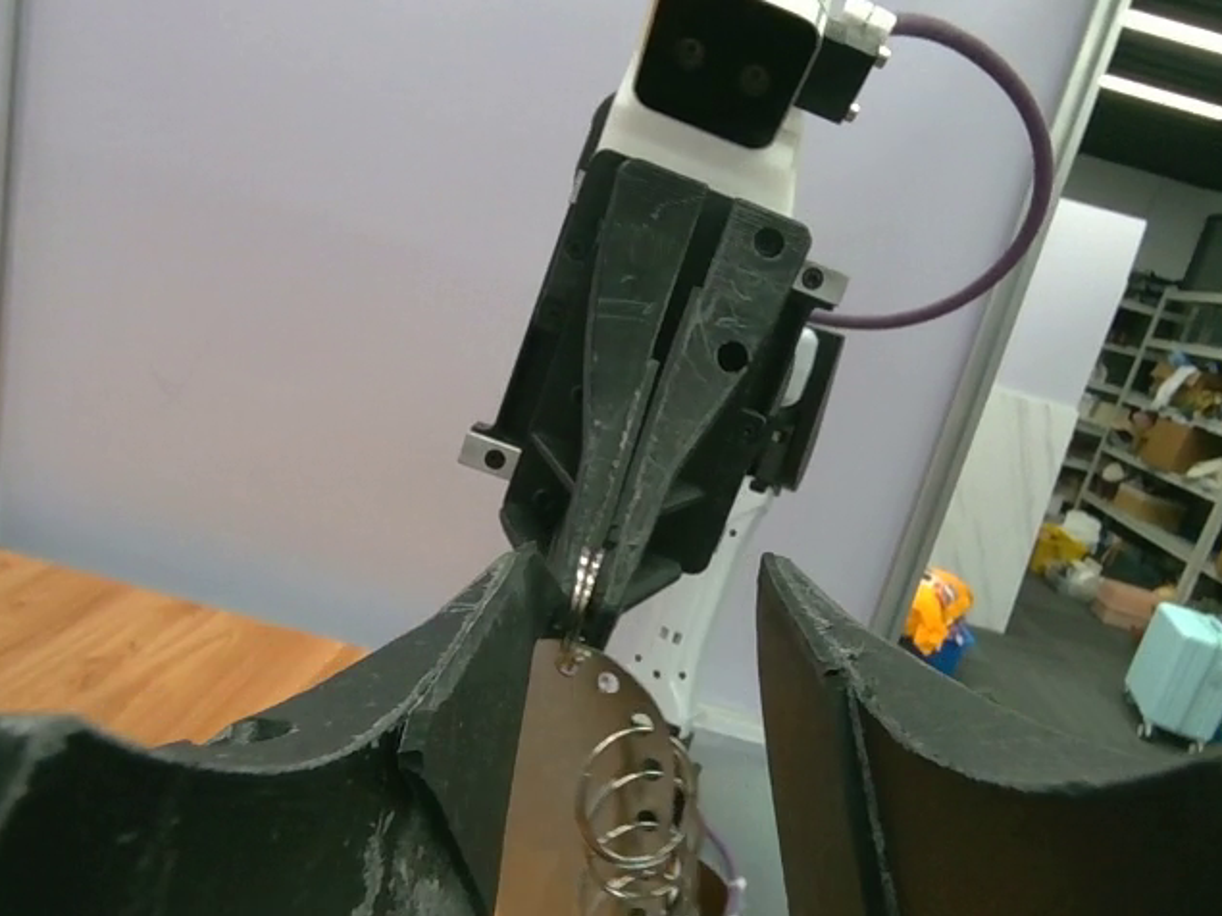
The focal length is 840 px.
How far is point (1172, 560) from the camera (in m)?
5.01
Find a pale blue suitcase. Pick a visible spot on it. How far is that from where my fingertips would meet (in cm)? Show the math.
Where the fingertips would meet: pixel (642, 567), depth ≈ 14.9 cm
Pale blue suitcase: pixel (1188, 668), depth ≈ 325.9 cm
Forward = object depth − fingertip depth = 325.9 − 14.9 = 311.0 cm
Right of the fingertips ≈ 213.1 cm
Down from the fingertips ≈ 76.9 cm
Distance = √(forward² + right² + down²) = √(311.0² + 213.1² + 76.9²) = 384.8 cm
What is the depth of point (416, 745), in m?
0.07
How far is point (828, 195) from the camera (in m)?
0.81
